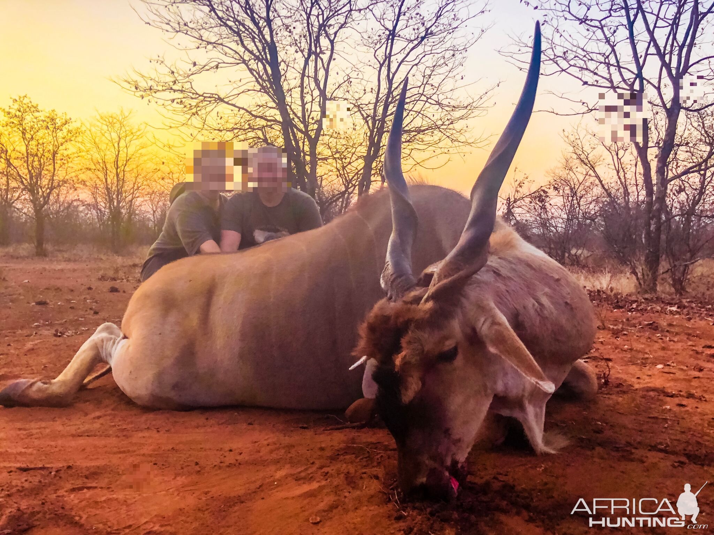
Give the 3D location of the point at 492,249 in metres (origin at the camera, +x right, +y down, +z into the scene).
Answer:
(0.72, -0.10, 2.64)

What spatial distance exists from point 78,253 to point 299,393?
25.9 meters

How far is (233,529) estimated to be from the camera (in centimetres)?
183

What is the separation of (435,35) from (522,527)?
11102 millimetres

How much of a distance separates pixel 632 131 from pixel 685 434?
25.7 feet

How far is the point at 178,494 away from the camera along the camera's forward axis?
2127 millimetres

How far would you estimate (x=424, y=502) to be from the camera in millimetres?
1875

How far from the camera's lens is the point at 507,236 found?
2820 millimetres

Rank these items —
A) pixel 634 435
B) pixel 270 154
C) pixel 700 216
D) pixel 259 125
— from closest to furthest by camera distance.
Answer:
1. pixel 634 435
2. pixel 270 154
3. pixel 700 216
4. pixel 259 125

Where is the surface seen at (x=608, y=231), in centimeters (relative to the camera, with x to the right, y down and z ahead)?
(542, -78, 1077)

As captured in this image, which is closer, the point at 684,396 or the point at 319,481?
the point at 319,481

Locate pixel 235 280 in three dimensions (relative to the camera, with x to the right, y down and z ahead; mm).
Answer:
(-859, 93, 3533)

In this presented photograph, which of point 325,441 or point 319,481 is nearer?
point 319,481

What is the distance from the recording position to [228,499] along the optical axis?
205 centimetres

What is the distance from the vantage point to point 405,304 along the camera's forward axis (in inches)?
78.4

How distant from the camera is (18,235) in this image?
2956 cm

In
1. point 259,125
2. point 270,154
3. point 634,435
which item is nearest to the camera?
point 634,435

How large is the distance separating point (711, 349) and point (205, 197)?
4.81m

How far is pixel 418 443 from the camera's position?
1.88 metres

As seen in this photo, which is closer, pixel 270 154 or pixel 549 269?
pixel 549 269

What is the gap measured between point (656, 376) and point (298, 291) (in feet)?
8.94

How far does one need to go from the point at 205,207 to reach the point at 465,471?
3440 millimetres

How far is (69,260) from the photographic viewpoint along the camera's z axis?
67.3ft
